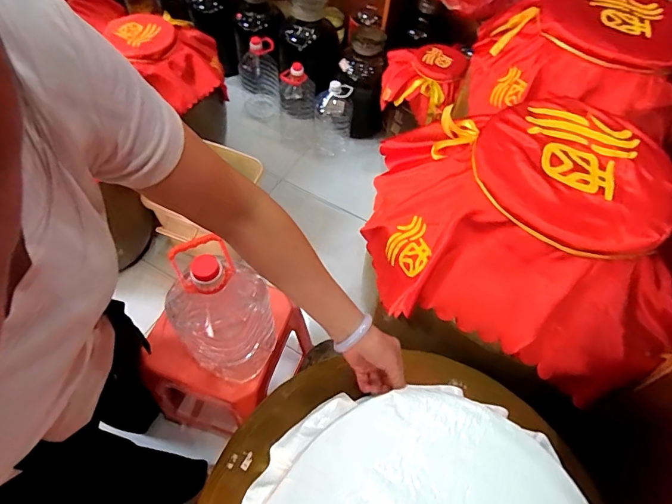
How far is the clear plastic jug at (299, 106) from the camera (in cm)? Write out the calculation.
Edges: (297, 61), (297, 149)
True size ~ 36.0 cm
Apparent size = 149 - 61 = 88 px
Focal length ~ 410 px
Distance from the camera = focal length * true size / apparent size = 410 * 36.0 / 88 = 167.7 cm
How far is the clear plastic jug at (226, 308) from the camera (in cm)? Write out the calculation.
Edges: (217, 236), (217, 377)
True size ~ 25.9 cm
Apparent size = 377 - 236 = 141 px
Distance from the camera = focal length * true size / apparent size = 410 * 25.9 / 141 = 75.3 cm
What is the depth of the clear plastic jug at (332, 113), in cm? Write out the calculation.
Edges: (335, 80), (331, 157)
True size ~ 31.5 cm
Apparent size = sqrt((335 - 331)**2 + (157 - 80)**2) = 77 px
Distance from the camera = focal length * true size / apparent size = 410 * 31.5 / 77 = 167.7 cm
